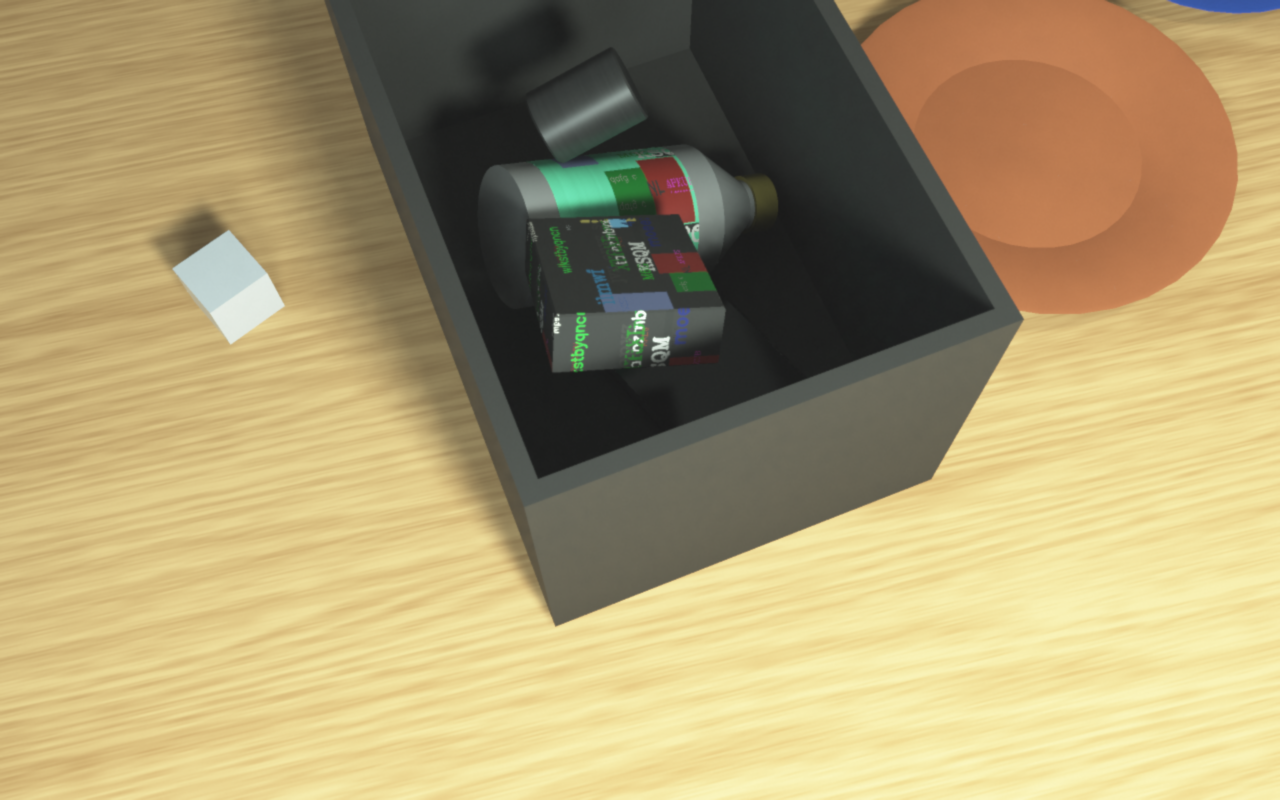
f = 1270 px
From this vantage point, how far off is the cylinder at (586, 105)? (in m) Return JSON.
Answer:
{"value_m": 0.570}
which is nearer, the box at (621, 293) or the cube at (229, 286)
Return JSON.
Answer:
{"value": "box"}
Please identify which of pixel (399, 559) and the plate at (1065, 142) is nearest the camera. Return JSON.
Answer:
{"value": "pixel (399, 559)"}
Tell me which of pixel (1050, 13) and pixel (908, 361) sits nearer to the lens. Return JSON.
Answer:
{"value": "pixel (908, 361)"}
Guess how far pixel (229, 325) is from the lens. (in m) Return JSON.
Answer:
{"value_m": 0.652}
